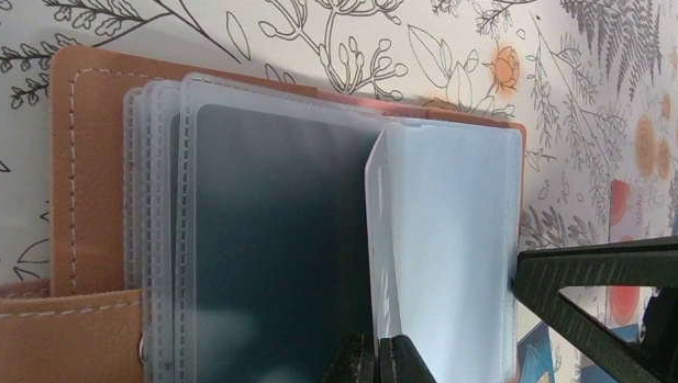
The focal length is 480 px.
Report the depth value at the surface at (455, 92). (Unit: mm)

That's 167 mm.

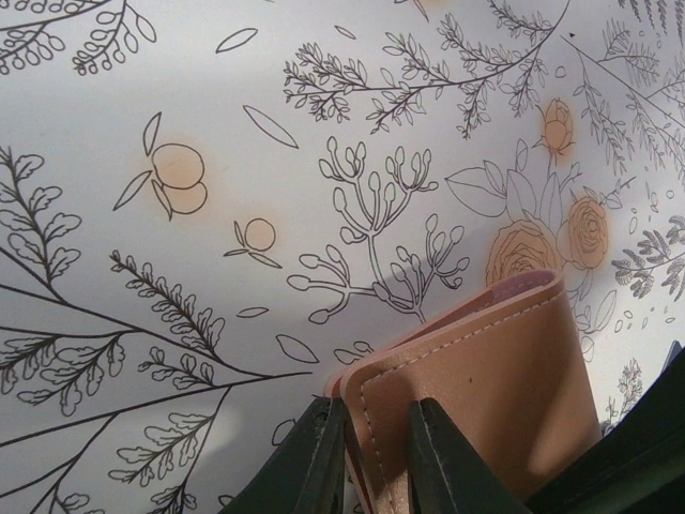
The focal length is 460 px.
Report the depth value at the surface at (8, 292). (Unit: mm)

That's 75 mm.

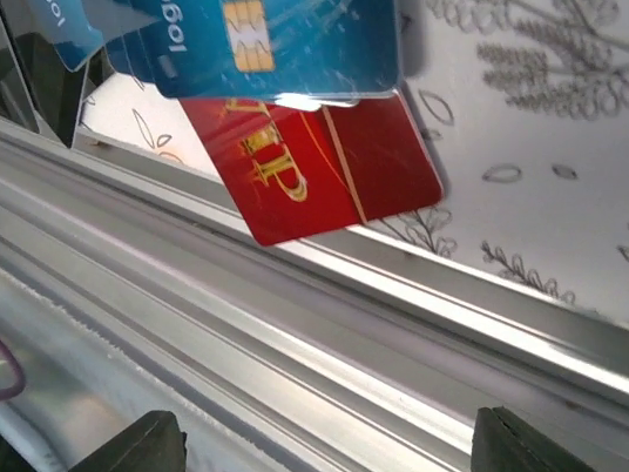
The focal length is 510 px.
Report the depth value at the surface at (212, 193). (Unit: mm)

That's 138 mm.

